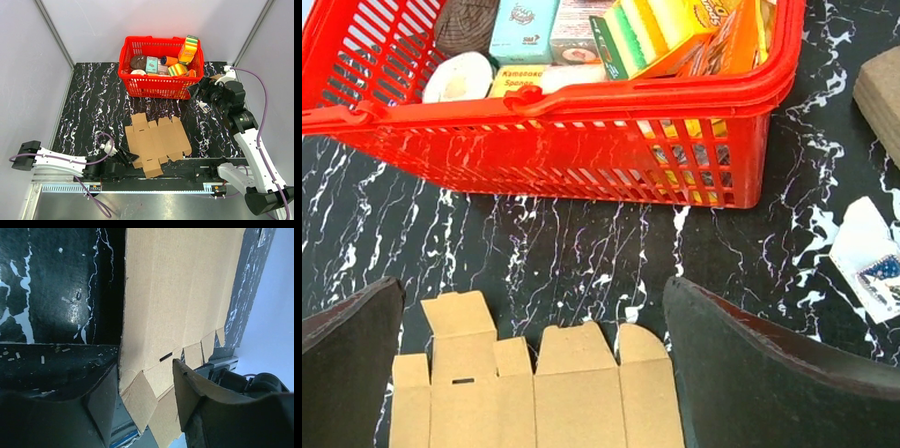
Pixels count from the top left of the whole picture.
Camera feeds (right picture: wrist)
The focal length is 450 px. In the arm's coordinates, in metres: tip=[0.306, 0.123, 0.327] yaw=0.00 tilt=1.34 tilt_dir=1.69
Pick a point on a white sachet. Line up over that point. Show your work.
White sachet: pixel (872, 254)
Going straight down, the gripper lands at: (707, 384)
Offset right in the picture ≈ 0.145 m
Offset up in the picture ≈ 0.091 m
Picture right, in the arm's axes = (cos(yaw), sin(yaw)) = (cos(0.00), sin(0.00)) = (1.000, 0.000)
Picture up, in the arm's axes = (-sin(yaw), cos(yaw)) = (0.000, 1.000)
Move = offset right · picture right + offset up · picture up = 0.145 · (1.000, 0.000) + 0.091 · (0.000, 1.000) = (0.145, 0.091) m
Target = tip + move = (0.306, 0.123) + (0.145, 0.091) = (0.451, 0.214) m
Distance to move = √(0.145² + 0.091²) = 0.171 m
Already lined up (within 0.02 m)? 0.171 ≥ 0.02, so no
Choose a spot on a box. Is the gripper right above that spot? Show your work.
Box: pixel (548, 424)
Going straight down, the gripper lands at: (707, 384)
Offset right in the picture ≈ -0.157 m
Offset up in the picture ≈ -0.028 m
Picture right, in the arm's axes = (cos(yaw), sin(yaw)) = (cos(0.00), sin(0.00)) = (1.000, 0.000)
Picture up, in the arm's axes = (-sin(yaw), cos(yaw)) = (0.000, 1.000)
Move = offset right · picture right + offset up · picture up = -0.157 · (1.000, 0.000) + (-0.028) · (0.000, 1.000) = (-0.157, -0.028) m
Target = tip + move = (0.306, 0.123) + (-0.157, -0.028) = (0.149, 0.095) m
Distance to move = √((-0.157)² + (-0.028)²) = 0.159 m
Lined up (within 0.02 m)? 0.159 ≥ 0.02, so no
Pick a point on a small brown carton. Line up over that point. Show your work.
Small brown carton: pixel (889, 93)
Going straight down, the gripper lands at: (707, 384)
Offset right in the picture ≈ 0.183 m
Offset up in the picture ≈ 0.205 m
Picture right, in the arm's axes = (cos(yaw), sin(yaw)) = (cos(0.00), sin(0.00)) = (1.000, 0.000)
Picture up, in the arm's axes = (-sin(yaw), cos(yaw)) = (0.000, 1.000)
Move = offset right · picture right + offset up · picture up = 0.183 · (1.000, 0.000) + 0.205 · (0.000, 1.000) = (0.183, 0.205) m
Target = tip + move = (0.306, 0.123) + (0.183, 0.205) = (0.489, 0.328) m
Distance to move = √(0.183² + 0.205²) = 0.275 m
Already lined up (within 0.02 m)? 0.275 ≥ 0.02, so no
